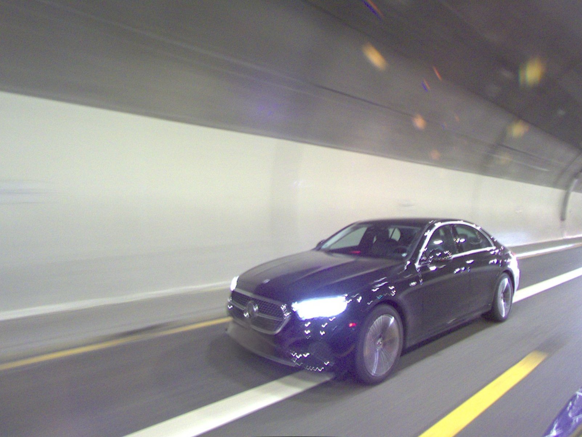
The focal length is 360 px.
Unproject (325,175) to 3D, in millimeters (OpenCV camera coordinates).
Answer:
(855, -1040, 9024)

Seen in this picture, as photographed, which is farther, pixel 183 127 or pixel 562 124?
pixel 562 124

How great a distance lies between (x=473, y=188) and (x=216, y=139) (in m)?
11.3

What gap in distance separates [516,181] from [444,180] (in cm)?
650

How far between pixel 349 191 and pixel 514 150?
971 centimetres

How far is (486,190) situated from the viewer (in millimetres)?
15020

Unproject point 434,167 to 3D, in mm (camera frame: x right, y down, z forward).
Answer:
(4800, -1647, 11998)

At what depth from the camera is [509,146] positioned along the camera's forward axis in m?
14.5

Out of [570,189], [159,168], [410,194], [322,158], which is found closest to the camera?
[159,168]

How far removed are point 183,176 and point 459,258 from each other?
192 inches

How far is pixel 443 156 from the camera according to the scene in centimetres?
1211

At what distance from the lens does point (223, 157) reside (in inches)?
284

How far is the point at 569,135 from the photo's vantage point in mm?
17050

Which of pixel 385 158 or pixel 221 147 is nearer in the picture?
pixel 221 147

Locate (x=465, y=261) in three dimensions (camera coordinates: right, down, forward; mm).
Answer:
(2156, 507, 4431)

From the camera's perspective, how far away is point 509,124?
1331 centimetres

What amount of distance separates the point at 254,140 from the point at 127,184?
2.62m

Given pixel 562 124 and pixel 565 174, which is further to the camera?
pixel 565 174

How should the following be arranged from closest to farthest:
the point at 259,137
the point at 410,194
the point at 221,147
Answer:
1. the point at 221,147
2. the point at 259,137
3. the point at 410,194

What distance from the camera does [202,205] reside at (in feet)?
23.0

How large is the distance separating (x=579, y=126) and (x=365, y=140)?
14091 mm

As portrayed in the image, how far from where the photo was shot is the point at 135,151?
6.17 meters

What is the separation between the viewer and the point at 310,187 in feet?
28.8
